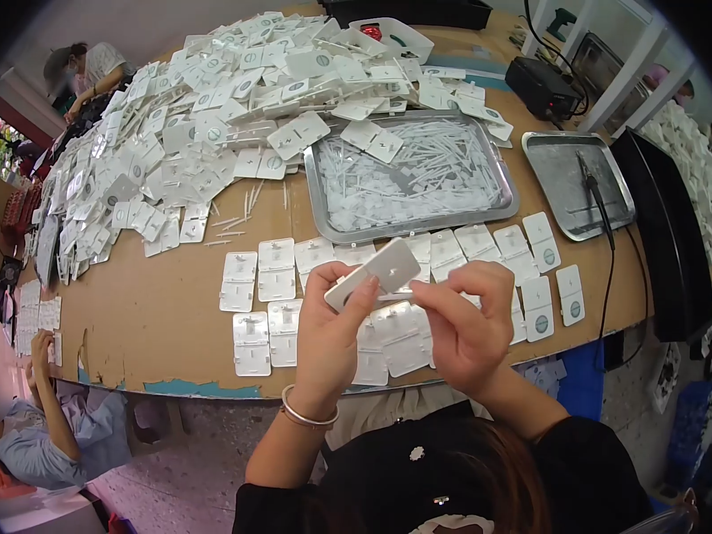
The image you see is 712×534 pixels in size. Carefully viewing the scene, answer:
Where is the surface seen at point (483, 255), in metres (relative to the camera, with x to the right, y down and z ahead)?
(0.178, -0.019, 0.353)

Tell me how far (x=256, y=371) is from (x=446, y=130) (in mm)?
472

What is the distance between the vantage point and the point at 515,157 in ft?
1.319

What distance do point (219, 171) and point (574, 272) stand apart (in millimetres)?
589

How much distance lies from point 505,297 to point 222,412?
1.327 meters

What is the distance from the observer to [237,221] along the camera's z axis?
39.0 centimetres

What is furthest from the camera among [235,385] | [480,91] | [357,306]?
[480,91]

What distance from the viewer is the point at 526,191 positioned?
0.382m

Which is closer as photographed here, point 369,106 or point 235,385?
point 235,385

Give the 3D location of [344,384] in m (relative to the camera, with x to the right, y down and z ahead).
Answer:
(-0.009, 0.103, 0.225)

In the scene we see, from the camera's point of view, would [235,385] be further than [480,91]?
No

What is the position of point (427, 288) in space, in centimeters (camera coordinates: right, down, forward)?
(4.8, 1.4, 17.9)

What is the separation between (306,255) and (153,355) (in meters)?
0.308

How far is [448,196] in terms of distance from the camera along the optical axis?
37.3 centimetres

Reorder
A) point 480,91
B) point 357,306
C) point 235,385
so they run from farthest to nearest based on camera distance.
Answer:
point 480,91, point 235,385, point 357,306

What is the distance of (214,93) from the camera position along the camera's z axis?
388 millimetres

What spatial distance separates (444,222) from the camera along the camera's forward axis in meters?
0.352

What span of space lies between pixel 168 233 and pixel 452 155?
489 mm

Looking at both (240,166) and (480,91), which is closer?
(240,166)

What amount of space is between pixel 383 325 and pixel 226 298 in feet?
0.721

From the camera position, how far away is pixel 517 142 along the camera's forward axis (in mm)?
411

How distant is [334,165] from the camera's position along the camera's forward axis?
0.388 metres

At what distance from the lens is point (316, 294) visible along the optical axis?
238mm
